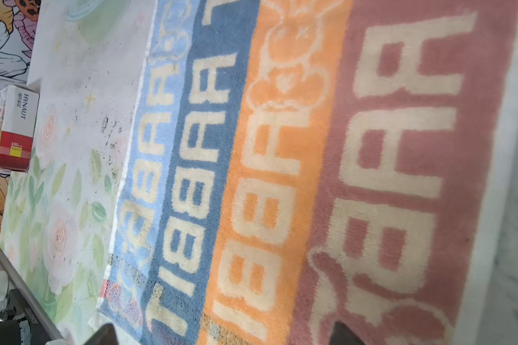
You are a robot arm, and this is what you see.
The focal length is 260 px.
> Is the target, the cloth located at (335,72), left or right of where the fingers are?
Right.
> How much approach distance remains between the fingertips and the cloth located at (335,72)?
Roughly 3.6 inches.
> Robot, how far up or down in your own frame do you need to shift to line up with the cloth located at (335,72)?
Up by 3.0 inches.
